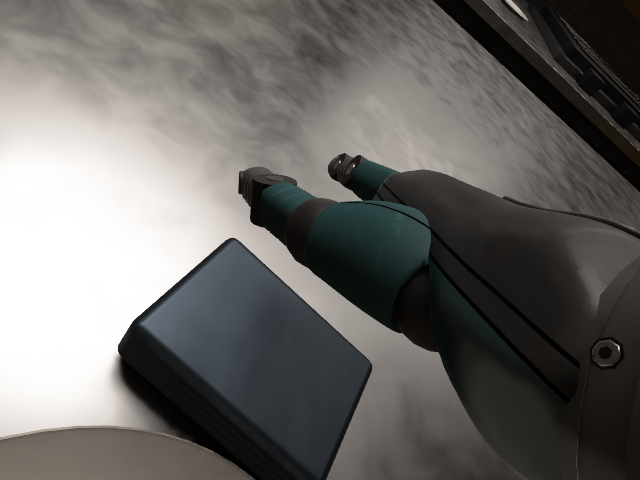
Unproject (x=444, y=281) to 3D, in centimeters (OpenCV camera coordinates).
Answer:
(2.4, 0.8, 7.7)

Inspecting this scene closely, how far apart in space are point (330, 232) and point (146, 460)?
157 mm

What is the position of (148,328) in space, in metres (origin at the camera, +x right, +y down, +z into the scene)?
(-0.085, 0.044, 0.198)

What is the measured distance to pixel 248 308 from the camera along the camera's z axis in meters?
0.235

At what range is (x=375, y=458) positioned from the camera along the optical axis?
275 mm

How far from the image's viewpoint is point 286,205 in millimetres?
128

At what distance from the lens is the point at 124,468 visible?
18.4cm

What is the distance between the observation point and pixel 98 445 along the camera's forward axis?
0.588 feet

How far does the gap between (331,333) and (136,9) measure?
1.205ft

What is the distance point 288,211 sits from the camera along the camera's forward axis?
127mm

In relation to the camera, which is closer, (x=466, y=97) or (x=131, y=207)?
(x=131, y=207)

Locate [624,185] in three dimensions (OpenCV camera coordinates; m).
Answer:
(1.033, -0.185, 1.359)

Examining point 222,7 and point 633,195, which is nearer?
point 222,7

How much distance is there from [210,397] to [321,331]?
82mm

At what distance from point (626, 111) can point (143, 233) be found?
8.301ft

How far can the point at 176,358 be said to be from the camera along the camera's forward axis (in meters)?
0.198

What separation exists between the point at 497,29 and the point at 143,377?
6.803 ft

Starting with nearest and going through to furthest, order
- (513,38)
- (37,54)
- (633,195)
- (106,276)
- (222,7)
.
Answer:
(106,276)
(37,54)
(222,7)
(633,195)
(513,38)

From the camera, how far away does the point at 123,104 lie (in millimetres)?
319

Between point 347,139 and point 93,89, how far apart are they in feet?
0.896

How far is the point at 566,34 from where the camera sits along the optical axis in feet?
7.319

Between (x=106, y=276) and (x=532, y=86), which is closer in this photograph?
(x=106, y=276)

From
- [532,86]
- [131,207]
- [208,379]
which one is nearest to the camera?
[208,379]
